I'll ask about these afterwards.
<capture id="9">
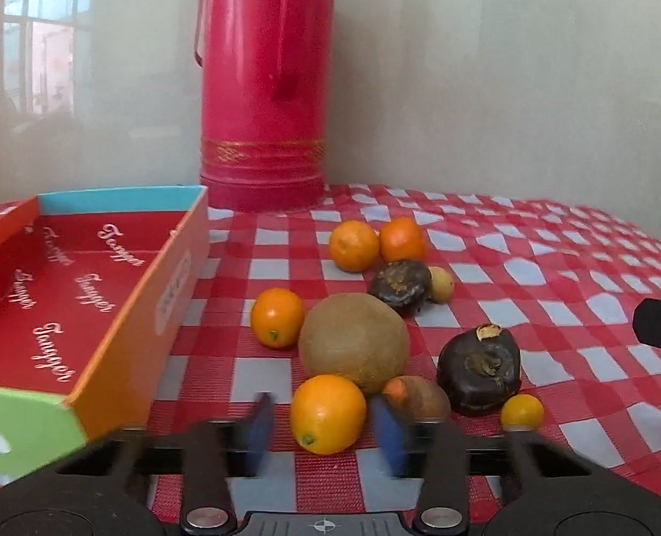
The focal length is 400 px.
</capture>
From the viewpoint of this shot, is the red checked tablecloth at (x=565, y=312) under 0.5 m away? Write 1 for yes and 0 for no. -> 1
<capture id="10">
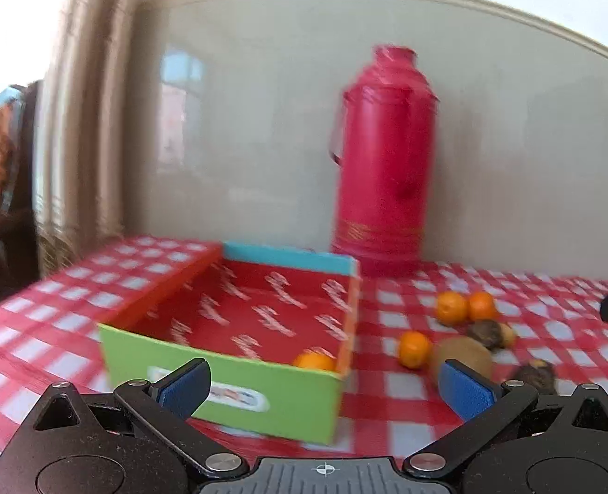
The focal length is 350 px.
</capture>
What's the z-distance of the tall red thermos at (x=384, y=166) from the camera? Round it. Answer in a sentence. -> The camera depth at the tall red thermos at (x=384, y=166) is 0.43 m.
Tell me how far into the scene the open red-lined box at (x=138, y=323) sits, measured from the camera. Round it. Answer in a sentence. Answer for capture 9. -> Looking through the camera, the open red-lined box at (x=138, y=323) is about 0.14 m away.
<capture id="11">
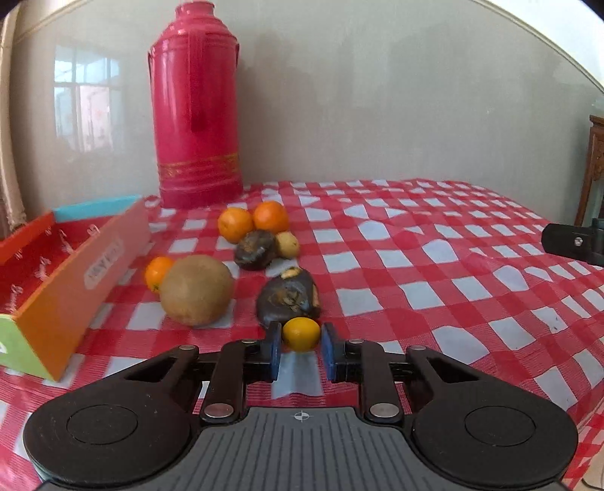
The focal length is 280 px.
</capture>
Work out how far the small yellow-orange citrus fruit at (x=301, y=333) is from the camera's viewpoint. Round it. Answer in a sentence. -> Measured from the camera, the small yellow-orange citrus fruit at (x=301, y=333) is 0.14 m away.
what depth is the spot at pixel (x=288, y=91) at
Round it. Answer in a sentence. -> In camera coordinates, the spot at pixel (x=288, y=91) has a depth of 0.44 m.
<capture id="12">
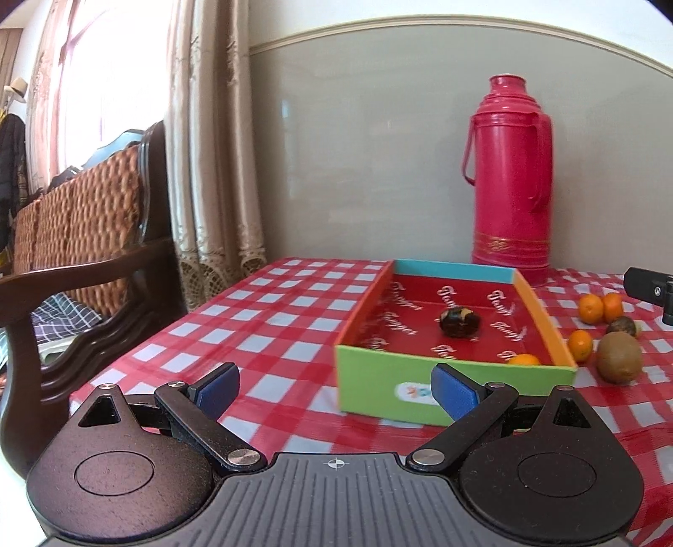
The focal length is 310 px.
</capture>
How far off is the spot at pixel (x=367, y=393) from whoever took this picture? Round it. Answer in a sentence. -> Along the camera's viewing axis, the spot at pixel (x=367, y=393) is 0.19 m out.
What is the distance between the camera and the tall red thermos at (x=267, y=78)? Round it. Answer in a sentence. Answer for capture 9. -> The tall red thermos at (x=267, y=78) has a depth from the camera of 0.33 m.
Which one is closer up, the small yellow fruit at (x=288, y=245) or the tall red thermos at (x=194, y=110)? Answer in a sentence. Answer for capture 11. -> Between the small yellow fruit at (x=288, y=245) and the tall red thermos at (x=194, y=110), the one closer to the camera is the small yellow fruit.
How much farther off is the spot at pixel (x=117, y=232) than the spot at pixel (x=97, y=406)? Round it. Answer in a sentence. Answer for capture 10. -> The depth gap between the spot at pixel (x=97, y=406) and the farther spot at pixel (x=117, y=232) is 0.54 m.
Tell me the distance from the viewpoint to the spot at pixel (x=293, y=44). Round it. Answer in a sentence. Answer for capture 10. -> The camera sees the spot at pixel (x=293, y=44) at a depth of 0.54 m.
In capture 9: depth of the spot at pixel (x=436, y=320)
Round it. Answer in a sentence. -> The distance between the lens and the spot at pixel (x=436, y=320) is 0.24 m.
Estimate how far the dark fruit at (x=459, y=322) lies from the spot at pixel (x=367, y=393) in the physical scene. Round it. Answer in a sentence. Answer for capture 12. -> The vector from the spot at pixel (x=367, y=393) to the dark fruit at (x=459, y=322) has a length of 0.13 m.
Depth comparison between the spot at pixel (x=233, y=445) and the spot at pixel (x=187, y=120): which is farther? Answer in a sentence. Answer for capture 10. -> Depth comparison of the spot at pixel (x=233, y=445) and the spot at pixel (x=187, y=120): the farther is the spot at pixel (x=187, y=120).
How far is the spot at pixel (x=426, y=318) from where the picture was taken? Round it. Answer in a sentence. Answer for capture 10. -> Measured from the camera, the spot at pixel (x=426, y=318) is 0.35 m away.
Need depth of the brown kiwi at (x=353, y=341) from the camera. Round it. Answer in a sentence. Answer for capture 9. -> The distance between the lens and the brown kiwi at (x=353, y=341) is 0.16 m.
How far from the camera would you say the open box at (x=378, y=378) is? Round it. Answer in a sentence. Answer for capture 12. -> The open box at (x=378, y=378) has a depth from the camera of 0.18 m.
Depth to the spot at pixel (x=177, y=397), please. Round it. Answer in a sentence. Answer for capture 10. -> The depth of the spot at pixel (x=177, y=397) is 0.10 m.
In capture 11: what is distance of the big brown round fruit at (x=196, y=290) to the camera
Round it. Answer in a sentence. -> The z-distance from the camera to the big brown round fruit at (x=196, y=290) is 0.16 m.
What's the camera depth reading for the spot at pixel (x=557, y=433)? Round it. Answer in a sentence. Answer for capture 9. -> The z-distance from the camera to the spot at pixel (x=557, y=433) is 0.15 m.
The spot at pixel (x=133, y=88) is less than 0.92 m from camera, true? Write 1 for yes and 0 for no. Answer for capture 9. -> 1
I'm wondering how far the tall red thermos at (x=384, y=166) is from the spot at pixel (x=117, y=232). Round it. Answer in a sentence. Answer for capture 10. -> Going straight from the spot at pixel (x=117, y=232) to the tall red thermos at (x=384, y=166) covers 0.51 m.
